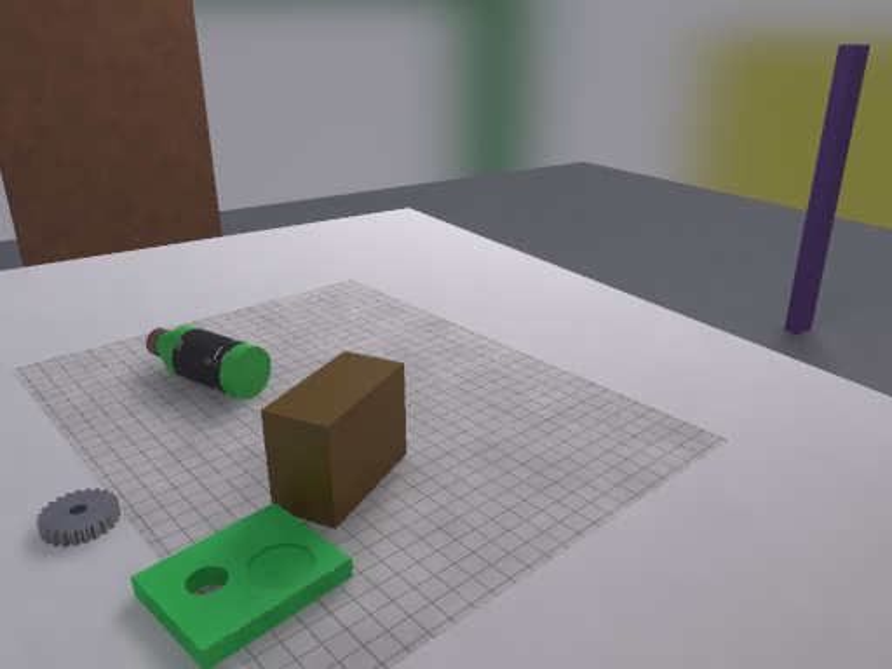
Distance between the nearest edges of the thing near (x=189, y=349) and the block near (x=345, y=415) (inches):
5
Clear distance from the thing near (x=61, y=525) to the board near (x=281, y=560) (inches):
3
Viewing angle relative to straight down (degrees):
67
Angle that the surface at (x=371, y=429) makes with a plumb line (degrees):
0
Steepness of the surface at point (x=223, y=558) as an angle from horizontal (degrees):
2
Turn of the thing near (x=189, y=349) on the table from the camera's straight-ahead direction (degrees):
57
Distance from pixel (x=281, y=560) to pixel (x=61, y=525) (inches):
7
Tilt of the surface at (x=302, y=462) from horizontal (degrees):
90
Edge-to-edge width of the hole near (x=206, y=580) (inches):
1
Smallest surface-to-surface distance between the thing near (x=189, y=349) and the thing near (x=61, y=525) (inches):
6
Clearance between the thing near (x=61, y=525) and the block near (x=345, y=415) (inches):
4
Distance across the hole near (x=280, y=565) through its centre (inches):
2
